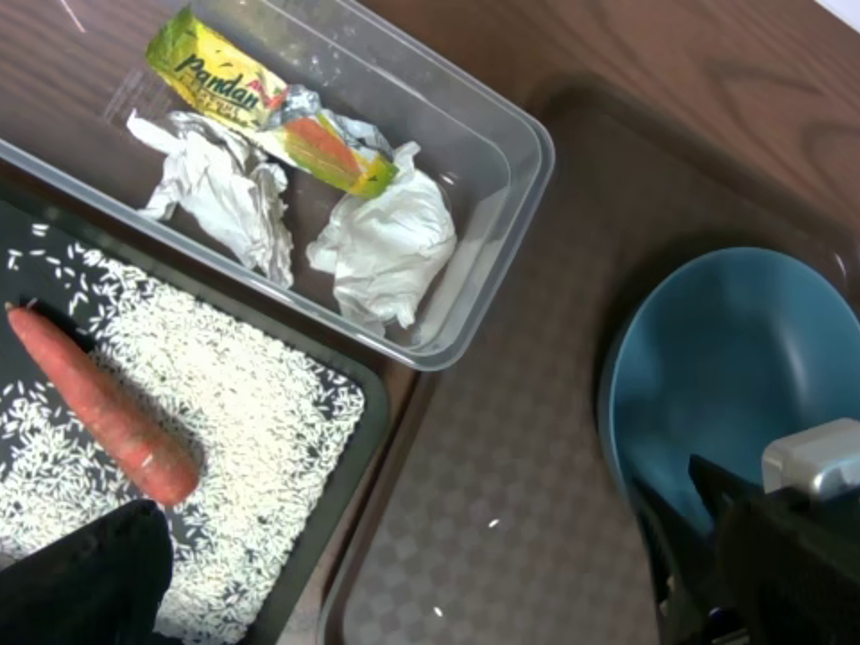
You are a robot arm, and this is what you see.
In camera coordinates, the carrot at (154, 459) has a depth of 29.3 cm.
The maximum extent of the carrot at (154, 459) is roughly 12.8 cm.
